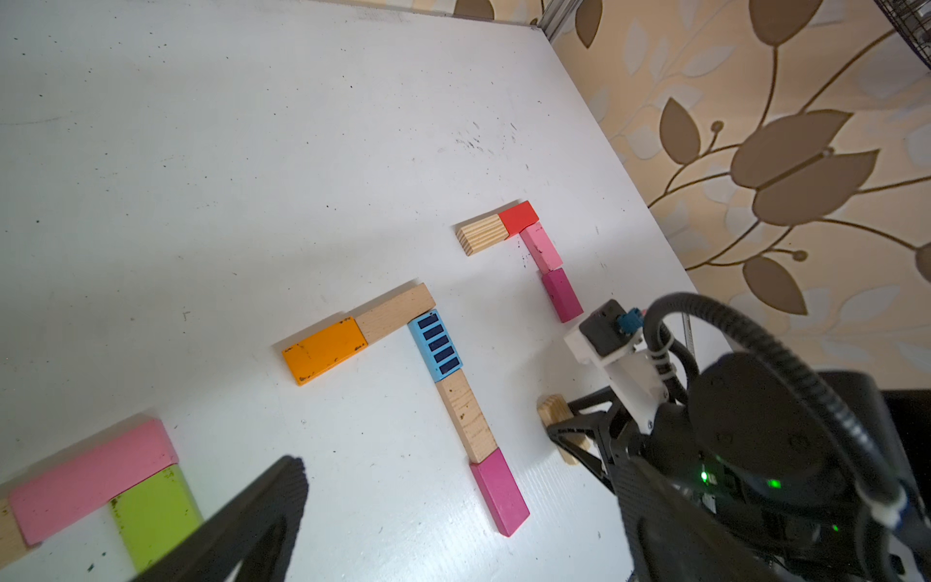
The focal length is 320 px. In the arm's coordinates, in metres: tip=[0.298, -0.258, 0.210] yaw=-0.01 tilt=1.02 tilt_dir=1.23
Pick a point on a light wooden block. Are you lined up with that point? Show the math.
Light wooden block: pixel (396, 311)
Where the gripper would land if it went straight down: (350, 468)
Gap right in the picture ≈ 0.020 m
Gap up in the picture ≈ 0.119 m
Picture right, in the arm's axes = (cos(yaw), sin(yaw)) = (cos(-0.01), sin(-0.01)) = (1.000, -0.010)
Picture up, in the arm's axes = (-sin(yaw), cos(yaw)) = (0.010, 1.000)
Move = gap right · picture right + gap up · picture up = 0.020 · (1.000, -0.010) + 0.119 · (0.010, 1.000) = (0.021, 0.119) m
Target = tip + move = (0.298, -0.258) + (0.021, 0.119) = (0.319, -0.139) m
Distance to move = √(0.021² + 0.119²) = 0.121 m
Lined up (within 0.02 m)? 0.121 ≥ 0.02, so no
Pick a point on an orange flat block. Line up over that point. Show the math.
Orange flat block: pixel (323, 350)
Where the gripper would land if it went straight down: (350, 468)
Gap right in the picture ≈ -0.035 m
Gap up in the picture ≈ 0.079 m
Picture right, in the arm's axes = (cos(yaw), sin(yaw)) = (cos(-0.01), sin(-0.01)) = (1.000, -0.010)
Picture up, in the arm's axes = (-sin(yaw), cos(yaw)) = (0.010, 1.000)
Move = gap right · picture right + gap up · picture up = -0.035 · (1.000, -0.010) + 0.079 · (0.010, 1.000) = (-0.034, 0.079) m
Target = tip + move = (0.298, -0.258) + (-0.034, 0.079) = (0.264, -0.179) m
Distance to move = √((-0.034)² + 0.079²) = 0.086 m
Lined up before the move (within 0.02 m)? 0.086 ≥ 0.02, so no
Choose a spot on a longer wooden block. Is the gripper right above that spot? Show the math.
Longer wooden block: pixel (466, 423)
Where the gripper would land if it went straight down: (350, 468)
Gap right in the picture ≈ 0.093 m
Gap up in the picture ≈ 0.033 m
Picture right, in the arm's axes = (cos(yaw), sin(yaw)) = (cos(-0.01), sin(-0.01)) = (1.000, -0.010)
Picture up, in the arm's axes = (-sin(yaw), cos(yaw)) = (0.010, 1.000)
Move = gap right · picture right + gap up · picture up = 0.093 · (1.000, -0.010) + 0.033 · (0.010, 1.000) = (0.093, 0.032) m
Target = tip + move = (0.298, -0.258) + (0.093, 0.032) = (0.391, -0.226) m
Distance to move = √(0.093² + 0.032²) = 0.098 m
Lined up (within 0.02 m)? 0.098 ≥ 0.02, so no
